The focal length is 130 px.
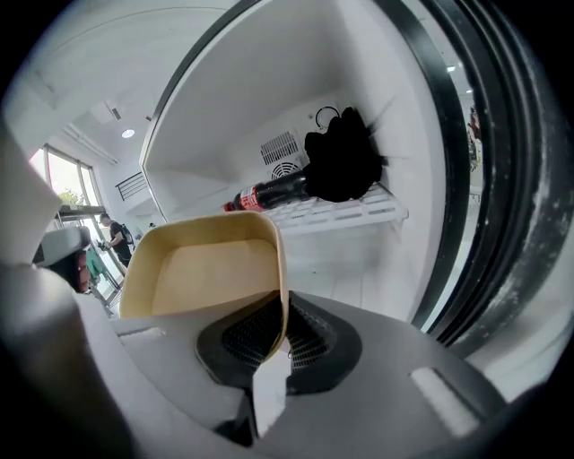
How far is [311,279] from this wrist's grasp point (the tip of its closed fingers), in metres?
0.270

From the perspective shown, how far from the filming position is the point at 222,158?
1.083ft

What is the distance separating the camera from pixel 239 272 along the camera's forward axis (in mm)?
138

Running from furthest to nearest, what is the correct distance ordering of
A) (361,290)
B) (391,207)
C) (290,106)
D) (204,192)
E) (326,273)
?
(326,273) → (204,192) → (361,290) → (290,106) → (391,207)

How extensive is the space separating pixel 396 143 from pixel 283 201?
0.664 ft

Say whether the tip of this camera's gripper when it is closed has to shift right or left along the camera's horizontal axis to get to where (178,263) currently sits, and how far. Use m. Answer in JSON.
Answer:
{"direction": "left", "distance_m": 0.131}

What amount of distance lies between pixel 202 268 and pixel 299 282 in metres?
0.279

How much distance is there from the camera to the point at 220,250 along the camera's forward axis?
0.482 ft

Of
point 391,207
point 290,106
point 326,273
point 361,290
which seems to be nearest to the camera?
point 391,207

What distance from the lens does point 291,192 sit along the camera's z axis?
244 mm

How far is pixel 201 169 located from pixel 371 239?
1.458ft

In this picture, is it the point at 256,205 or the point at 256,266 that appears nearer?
the point at 256,266

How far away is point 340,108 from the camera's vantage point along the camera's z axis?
0.624ft

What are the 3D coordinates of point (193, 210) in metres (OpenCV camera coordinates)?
(-0.209, -0.034, 0.271)

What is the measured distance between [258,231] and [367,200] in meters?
0.132

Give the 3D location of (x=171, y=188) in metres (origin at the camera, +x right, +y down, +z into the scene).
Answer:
(-0.242, -0.077, 0.232)

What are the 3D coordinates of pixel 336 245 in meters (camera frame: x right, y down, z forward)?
(0.130, 0.052, 0.331)

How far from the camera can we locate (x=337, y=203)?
0.171 m

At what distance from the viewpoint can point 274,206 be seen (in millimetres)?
272

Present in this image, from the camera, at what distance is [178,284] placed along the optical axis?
136 mm

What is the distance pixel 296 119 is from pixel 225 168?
22.7 centimetres

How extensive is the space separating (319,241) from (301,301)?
0.276 metres

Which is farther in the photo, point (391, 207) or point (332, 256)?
point (332, 256)

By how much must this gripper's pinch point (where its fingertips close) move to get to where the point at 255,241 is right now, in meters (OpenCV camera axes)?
(-0.027, -0.034, 0.042)

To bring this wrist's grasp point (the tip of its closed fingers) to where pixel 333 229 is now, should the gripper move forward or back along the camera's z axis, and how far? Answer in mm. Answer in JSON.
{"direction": "forward", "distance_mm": 23}

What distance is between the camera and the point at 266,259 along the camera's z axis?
0.141 m

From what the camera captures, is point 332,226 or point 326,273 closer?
point 332,226
